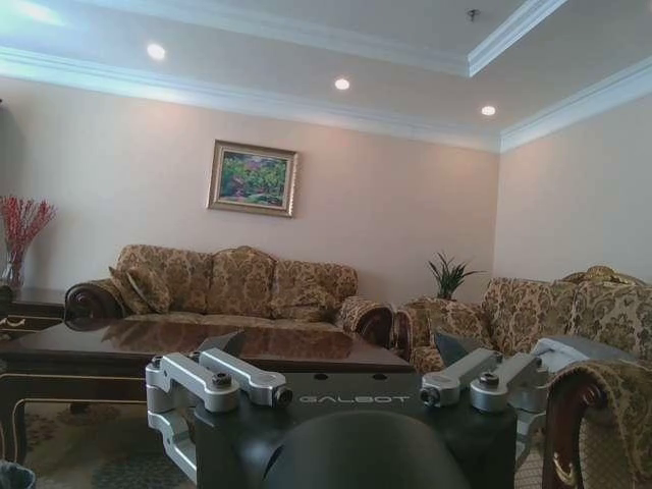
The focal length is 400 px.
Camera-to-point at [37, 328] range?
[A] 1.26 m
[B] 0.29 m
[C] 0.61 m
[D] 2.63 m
[D]
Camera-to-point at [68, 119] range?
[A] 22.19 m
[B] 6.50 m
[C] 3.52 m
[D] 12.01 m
[C]
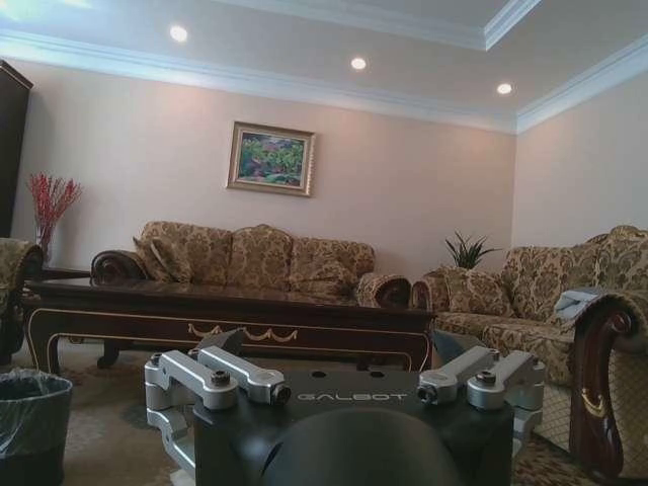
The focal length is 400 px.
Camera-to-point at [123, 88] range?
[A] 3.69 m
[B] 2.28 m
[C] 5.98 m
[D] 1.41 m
[A]
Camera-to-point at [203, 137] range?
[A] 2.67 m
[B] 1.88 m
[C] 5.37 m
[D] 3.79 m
[D]
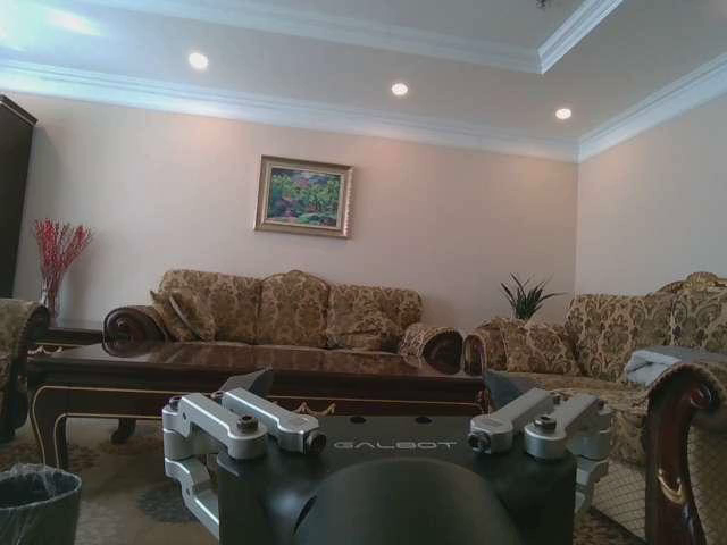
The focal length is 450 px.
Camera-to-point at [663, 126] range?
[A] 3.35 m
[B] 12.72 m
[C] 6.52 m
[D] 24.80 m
[A]
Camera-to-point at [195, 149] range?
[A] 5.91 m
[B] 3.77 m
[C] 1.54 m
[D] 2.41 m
[B]
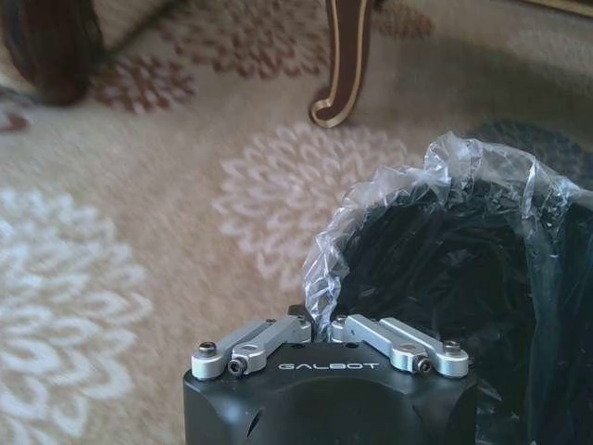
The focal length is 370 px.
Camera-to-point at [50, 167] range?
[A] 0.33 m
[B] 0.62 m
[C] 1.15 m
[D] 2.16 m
[B]
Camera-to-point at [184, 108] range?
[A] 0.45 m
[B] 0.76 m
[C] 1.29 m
[B]
